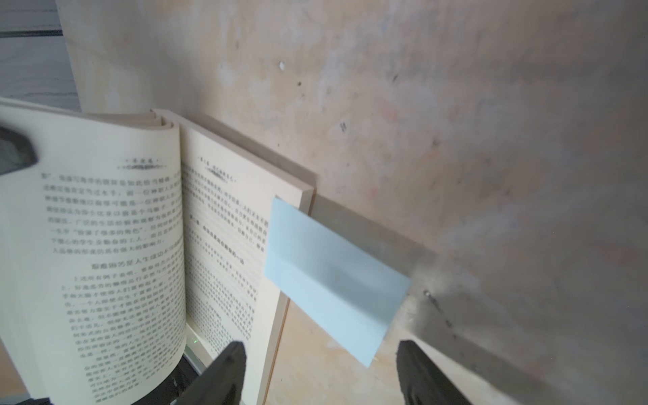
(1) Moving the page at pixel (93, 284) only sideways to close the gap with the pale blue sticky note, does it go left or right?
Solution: Right.
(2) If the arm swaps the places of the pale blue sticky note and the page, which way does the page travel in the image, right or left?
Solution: Right.
